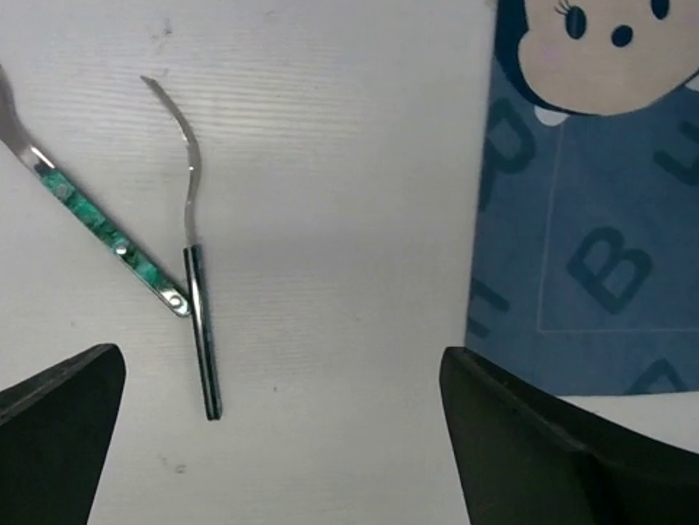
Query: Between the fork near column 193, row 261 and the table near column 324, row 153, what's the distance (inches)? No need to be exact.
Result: Approximately 4 in
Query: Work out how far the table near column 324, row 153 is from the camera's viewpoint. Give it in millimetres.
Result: Approximately 346 mm
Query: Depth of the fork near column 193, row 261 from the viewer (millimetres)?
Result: Approximately 337 mm
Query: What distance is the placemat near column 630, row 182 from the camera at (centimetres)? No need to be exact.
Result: Approximately 38 cm
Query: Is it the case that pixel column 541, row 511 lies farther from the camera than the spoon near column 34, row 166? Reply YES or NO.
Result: NO
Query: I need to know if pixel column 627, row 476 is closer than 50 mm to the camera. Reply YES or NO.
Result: NO
